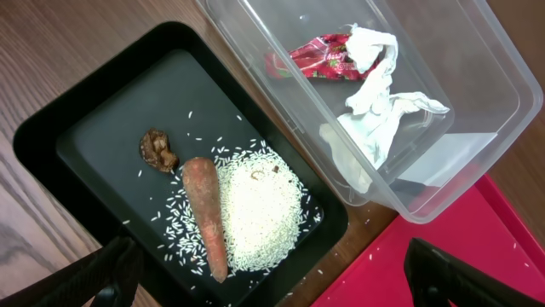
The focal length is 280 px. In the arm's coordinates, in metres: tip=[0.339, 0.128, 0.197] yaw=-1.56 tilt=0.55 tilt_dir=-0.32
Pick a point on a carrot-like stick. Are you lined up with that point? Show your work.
Carrot-like stick: pixel (207, 212)
Spot straight below the gripper: (234, 197)
Gap right in the picture ≈ -0.026 m
Gap up in the picture ≈ -0.012 m
Picture right, in the arm's axes = (cos(yaw), sin(yaw)) = (cos(-1.56), sin(-1.56)) = (0.011, -1.000)
Picture up, in the arm's axes = (-sin(yaw), cos(yaw)) = (1.000, 0.011)
Move = gap right · picture right + gap up · picture up = -0.026 · (0.011, -1.000) + (-0.012) · (1.000, 0.011) = (-0.012, 0.026) m
Target = tip + move = (0.339, 0.128) + (-0.012, 0.026) = (0.327, 0.154) m
Length of the move = √((-0.012)² + 0.026²) = 0.029 m
Lined up (within 0.02 m)? 0.029 ≥ 0.02, so no
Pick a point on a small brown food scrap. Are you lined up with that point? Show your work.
Small brown food scrap: pixel (157, 149)
Spot straight below the gripper: (234, 197)
Gap right in the picture ≈ -0.074 m
Gap up in the picture ≈ 0.048 m
Picture right, in the arm's axes = (cos(yaw), sin(yaw)) = (cos(-1.56), sin(-1.56)) = (0.011, -1.000)
Picture up, in the arm's axes = (-sin(yaw), cos(yaw)) = (1.000, 0.011)
Move = gap right · picture right + gap up · picture up = -0.074 · (0.011, -1.000) + 0.048 · (1.000, 0.011) = (0.047, 0.075) m
Target = tip + move = (0.339, 0.128) + (0.047, 0.075) = (0.386, 0.203) m
Length of the move = √(0.047² + 0.075²) = 0.089 m
Lined up (within 0.02 m)? 0.089 ≥ 0.02, so no
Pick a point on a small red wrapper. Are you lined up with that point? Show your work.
Small red wrapper: pixel (311, 62)
Spot straight below the gripper: (234, 197)
Gap right in the picture ≈ 0.082 m
Gap up in the picture ≈ 0.148 m
Picture right, in the arm's axes = (cos(yaw), sin(yaw)) = (cos(-1.56), sin(-1.56)) = (0.011, -1.000)
Picture up, in the arm's axes = (-sin(yaw), cos(yaw)) = (1.000, 0.011)
Move = gap right · picture right + gap up · picture up = 0.082 · (0.011, -1.000) + 0.148 · (1.000, 0.011) = (0.149, -0.080) m
Target = tip + move = (0.339, 0.128) + (0.149, -0.080) = (0.488, 0.048) m
Length of the move = √(0.149² + (-0.080)²) = 0.169 m
Lined up (within 0.02 m)? 0.169 ≥ 0.02, so no
